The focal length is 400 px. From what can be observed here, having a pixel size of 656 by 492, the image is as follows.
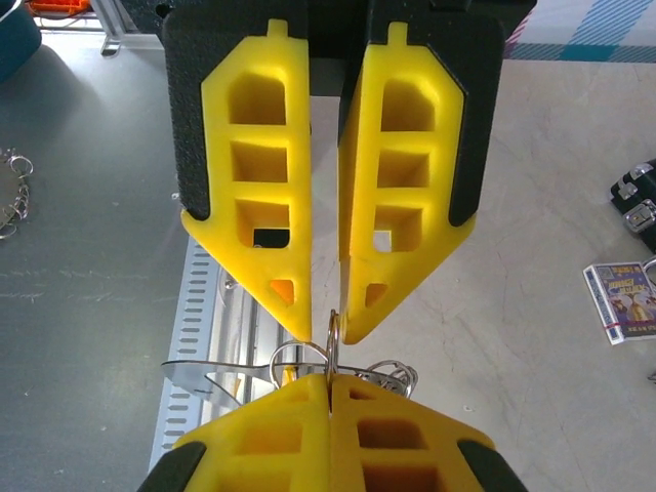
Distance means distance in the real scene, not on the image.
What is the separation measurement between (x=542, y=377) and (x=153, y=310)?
1.356ft

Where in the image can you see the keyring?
(331, 336)

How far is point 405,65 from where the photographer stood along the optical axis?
0.07m

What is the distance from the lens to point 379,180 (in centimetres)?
8.9

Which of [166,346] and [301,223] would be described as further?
[166,346]

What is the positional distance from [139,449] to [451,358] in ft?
1.03

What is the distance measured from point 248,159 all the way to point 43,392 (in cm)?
43.1

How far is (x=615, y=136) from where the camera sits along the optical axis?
1.847 ft

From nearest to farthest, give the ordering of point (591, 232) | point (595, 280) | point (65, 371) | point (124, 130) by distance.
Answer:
point (65, 371), point (595, 280), point (591, 232), point (124, 130)

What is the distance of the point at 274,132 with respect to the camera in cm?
7.5

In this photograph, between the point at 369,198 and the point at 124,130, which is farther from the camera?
the point at 124,130

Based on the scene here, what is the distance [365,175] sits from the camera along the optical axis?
3.09 inches

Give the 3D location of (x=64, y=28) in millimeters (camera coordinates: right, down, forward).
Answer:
(-411, -348, 633)

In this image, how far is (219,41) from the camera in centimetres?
7.2

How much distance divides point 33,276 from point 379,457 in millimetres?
503

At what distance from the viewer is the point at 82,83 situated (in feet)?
1.89

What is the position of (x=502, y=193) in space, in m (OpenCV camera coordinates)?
(0.229, -0.069, 0.513)

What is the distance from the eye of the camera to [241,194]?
7.8cm
